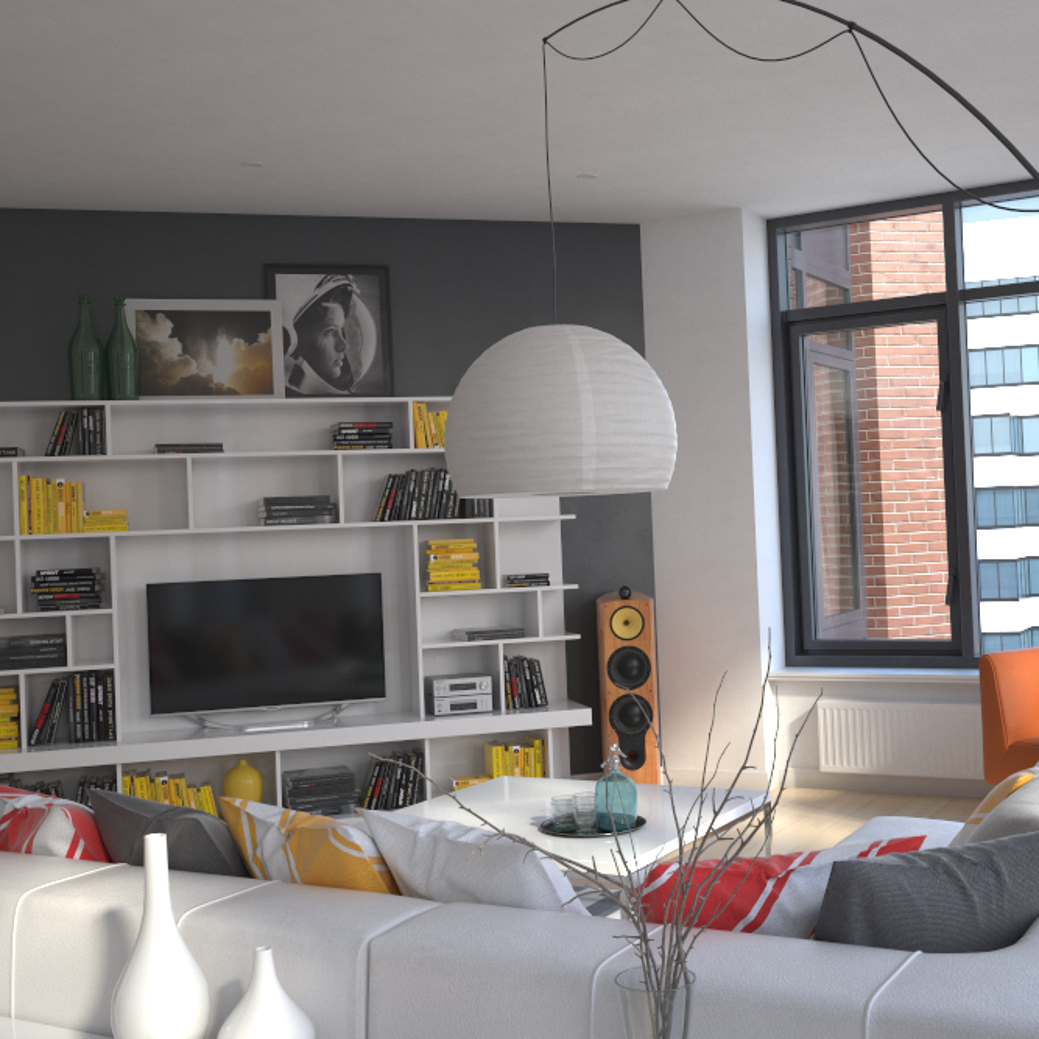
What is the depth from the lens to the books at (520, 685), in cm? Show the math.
Opposite edges: (516, 656), (522, 707)
True size across the line of sight: about 26.0 cm
Size in pixels = sqrt((522 - 516)^2 + (707 - 656)^2) = 51 px
Focal length: about 1380 px
Distance = focal length * true size / size in pixels = 1380 * 26.0 / 51 = 703.5 cm
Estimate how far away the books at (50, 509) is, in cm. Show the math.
Opposite edges: (51, 479), (50, 533)
True size across the line of sight: about 25.1 cm
Size in pixels = sqrt((51 - 50)^2 + (533 - 479)^2) = 54 px
Distance = focal length * true size / size in pixels = 1380 * 25.1 / 54 = 641.4 cm
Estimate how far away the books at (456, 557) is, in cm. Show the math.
Opposite edges: (428, 559), (479, 556)
True size across the line of sight: about 25.6 cm
Size in pixels = sqrt((479 - 428)^2 + (559 - 556)^2) = 51 px
Distance = focal length * true size / size in pixels = 1380 * 25.6 / 51 = 692.7 cm
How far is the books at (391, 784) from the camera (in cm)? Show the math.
Opposite edges: (397, 753), (388, 810)
True size across the line of sight: about 27.8 cm
Size in pixels = sqrt((397 - 388)^2 + (810 - 753)^2) = 58 px
Distance = focal length * true size / size in pixels = 1380 * 27.8 / 58 = 661.4 cm
